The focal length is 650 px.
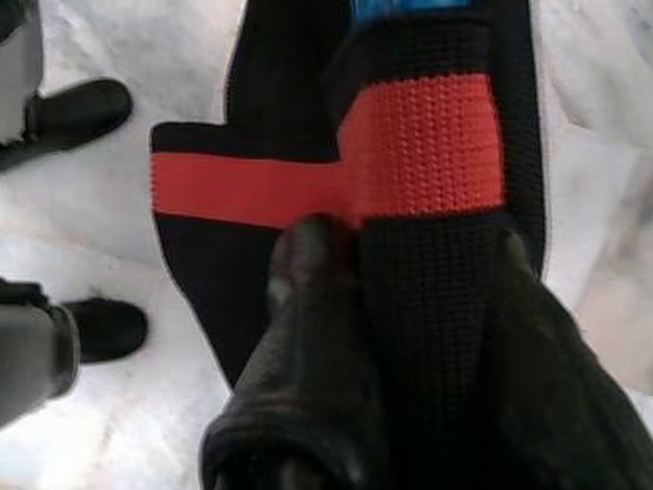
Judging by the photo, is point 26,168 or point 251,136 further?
point 26,168

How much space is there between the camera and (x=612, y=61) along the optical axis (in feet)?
2.86

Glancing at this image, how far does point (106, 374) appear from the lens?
725 millimetres

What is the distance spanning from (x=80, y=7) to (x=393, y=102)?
78.5 centimetres

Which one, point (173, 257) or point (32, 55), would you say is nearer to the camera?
point (173, 257)

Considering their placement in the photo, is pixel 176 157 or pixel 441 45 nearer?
pixel 441 45

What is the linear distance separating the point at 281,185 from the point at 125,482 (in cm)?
69.3

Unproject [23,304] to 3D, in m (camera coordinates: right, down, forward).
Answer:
(-0.189, 0.036, 0.399)

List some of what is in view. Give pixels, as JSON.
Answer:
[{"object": "red band", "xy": [417, 150]}]

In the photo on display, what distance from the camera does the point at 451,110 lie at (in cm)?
6.3

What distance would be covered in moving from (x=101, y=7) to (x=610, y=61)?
2.207ft

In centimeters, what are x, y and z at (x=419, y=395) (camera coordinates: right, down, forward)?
(0.9, 1.4, 6.4)

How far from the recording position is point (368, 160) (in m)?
0.07

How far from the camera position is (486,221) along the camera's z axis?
64 mm

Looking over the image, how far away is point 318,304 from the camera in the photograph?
67 millimetres

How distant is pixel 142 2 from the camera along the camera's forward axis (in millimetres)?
755

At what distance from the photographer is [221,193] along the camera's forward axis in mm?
131

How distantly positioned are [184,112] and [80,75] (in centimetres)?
12.6
